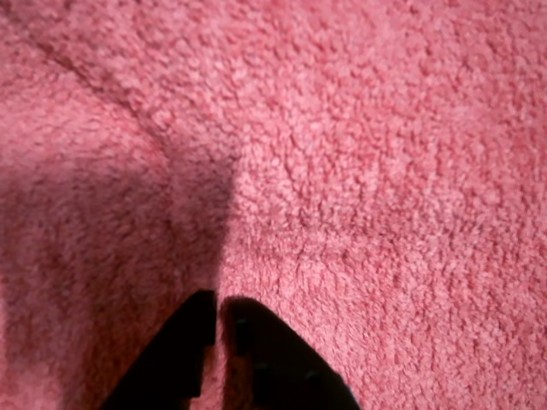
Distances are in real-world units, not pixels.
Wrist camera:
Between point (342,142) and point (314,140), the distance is 0.6 centimeters.
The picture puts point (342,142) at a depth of 12.7 centimeters.
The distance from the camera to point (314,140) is 12.5 centimeters.
